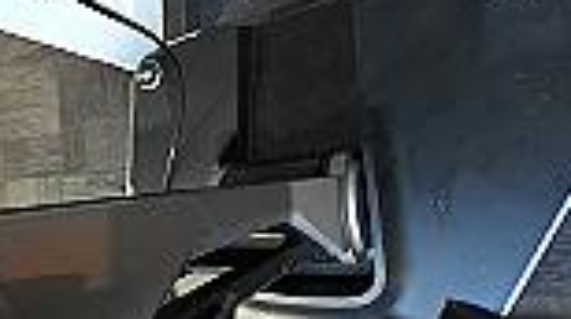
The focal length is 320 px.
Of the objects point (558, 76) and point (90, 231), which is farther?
point (558, 76)

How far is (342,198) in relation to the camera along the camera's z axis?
0.319 metres

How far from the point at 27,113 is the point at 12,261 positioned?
4.396 feet

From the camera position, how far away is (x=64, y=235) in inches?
4.07

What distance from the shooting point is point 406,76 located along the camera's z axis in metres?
0.396

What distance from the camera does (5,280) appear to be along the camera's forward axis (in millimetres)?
89

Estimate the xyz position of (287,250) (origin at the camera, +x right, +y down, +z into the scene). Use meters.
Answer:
(0.002, 0.072, 0.257)

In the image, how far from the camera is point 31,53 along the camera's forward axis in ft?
3.653

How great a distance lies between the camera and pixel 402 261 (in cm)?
36.7

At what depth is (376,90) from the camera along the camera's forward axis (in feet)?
1.337

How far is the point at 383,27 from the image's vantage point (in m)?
0.416

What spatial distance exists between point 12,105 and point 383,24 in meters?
1.343

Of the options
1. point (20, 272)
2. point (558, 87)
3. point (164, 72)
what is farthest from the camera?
point (164, 72)

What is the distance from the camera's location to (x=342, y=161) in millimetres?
341

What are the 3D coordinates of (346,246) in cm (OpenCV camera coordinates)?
(6.0, 8.6, 31.8)

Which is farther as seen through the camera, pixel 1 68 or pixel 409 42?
pixel 1 68

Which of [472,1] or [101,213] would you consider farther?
[472,1]

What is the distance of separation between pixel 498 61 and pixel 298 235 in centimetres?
29.5

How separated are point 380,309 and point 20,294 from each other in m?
0.358

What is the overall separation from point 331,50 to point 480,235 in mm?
311

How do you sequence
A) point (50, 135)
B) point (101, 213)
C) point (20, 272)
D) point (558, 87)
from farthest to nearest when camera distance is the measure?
point (50, 135)
point (558, 87)
point (101, 213)
point (20, 272)

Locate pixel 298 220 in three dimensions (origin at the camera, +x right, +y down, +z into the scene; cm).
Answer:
(1.0, 4.8, 25.6)

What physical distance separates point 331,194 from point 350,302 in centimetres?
14.5
